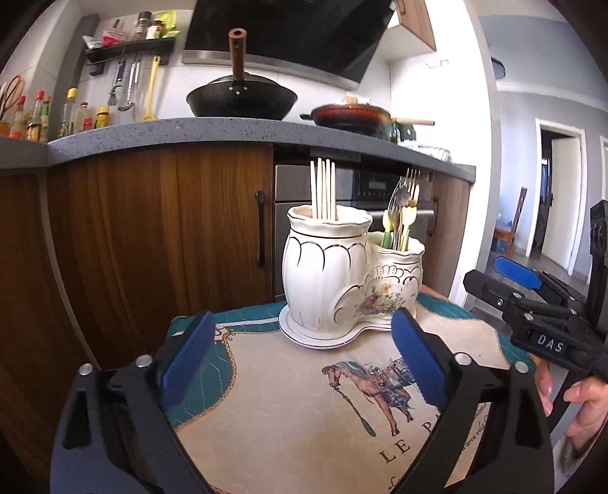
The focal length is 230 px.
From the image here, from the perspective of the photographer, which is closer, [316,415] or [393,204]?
[316,415]

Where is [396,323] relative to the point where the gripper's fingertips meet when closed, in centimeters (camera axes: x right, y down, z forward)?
(4.7, 0.2, -2.7)

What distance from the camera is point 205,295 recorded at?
1.456ft

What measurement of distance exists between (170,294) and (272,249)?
234 millimetres

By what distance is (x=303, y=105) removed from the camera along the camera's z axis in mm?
981

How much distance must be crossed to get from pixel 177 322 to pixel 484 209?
4.147ft

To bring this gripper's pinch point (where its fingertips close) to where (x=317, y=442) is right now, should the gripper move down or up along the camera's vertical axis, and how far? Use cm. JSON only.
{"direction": "down", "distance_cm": 12.2}

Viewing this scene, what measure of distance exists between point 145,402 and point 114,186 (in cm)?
40.5

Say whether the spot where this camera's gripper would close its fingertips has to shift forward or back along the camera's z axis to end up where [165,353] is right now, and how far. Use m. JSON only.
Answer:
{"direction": "back", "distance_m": 0.063}

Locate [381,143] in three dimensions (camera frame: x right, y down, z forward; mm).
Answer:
(201, -267, 520)

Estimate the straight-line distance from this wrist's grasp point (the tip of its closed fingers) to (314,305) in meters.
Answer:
0.095

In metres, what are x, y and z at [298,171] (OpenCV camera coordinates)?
(-0.007, -0.163, 0.468)

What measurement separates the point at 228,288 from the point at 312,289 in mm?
301

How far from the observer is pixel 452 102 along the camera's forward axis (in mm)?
872

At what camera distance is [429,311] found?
32.0 cm

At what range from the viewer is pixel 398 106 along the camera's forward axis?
3.898 feet

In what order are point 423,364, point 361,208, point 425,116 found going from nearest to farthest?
1. point 423,364
2. point 361,208
3. point 425,116

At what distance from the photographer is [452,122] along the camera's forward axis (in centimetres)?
91.2

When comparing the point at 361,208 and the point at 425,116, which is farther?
the point at 425,116

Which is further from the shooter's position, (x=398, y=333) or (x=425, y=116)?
(x=425, y=116)

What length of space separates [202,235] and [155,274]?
0.397ft

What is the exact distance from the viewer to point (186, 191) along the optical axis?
370 millimetres

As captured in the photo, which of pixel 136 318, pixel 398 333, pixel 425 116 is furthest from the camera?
pixel 425 116

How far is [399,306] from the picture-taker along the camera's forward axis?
0.251m

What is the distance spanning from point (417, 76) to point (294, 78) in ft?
2.535

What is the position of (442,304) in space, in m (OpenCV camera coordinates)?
(0.238, 0.093, 0.336)

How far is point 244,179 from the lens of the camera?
41.8 centimetres
